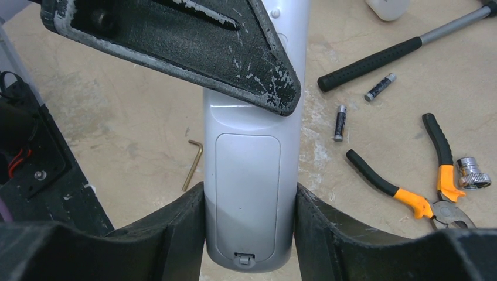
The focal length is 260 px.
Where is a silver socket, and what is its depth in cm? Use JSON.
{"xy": [475, 180], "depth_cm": 23.2}
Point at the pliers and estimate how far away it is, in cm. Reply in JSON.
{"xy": [441, 211], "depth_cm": 23.9}
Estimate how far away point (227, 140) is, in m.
0.108
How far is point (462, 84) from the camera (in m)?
0.285
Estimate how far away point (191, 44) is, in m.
0.089
